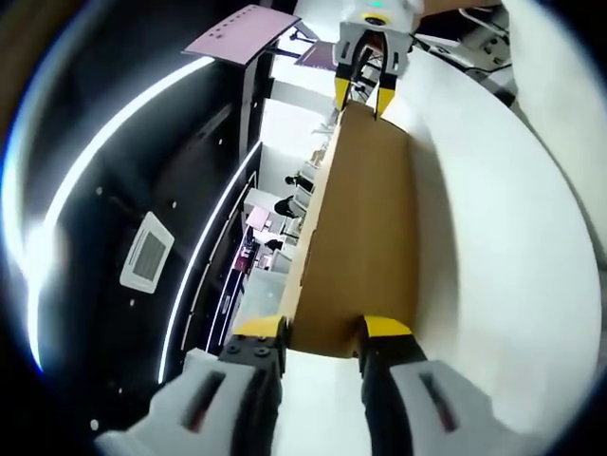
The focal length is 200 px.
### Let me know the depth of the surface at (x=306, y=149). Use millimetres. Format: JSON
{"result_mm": 5146}

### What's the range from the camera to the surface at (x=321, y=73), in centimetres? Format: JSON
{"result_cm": 358.5}

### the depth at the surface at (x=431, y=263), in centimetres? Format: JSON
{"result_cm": 15.3}

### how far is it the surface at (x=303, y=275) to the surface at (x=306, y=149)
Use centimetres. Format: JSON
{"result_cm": 550.4}

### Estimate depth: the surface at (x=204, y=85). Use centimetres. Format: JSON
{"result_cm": 211.1}

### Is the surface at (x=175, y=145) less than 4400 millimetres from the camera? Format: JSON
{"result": true}

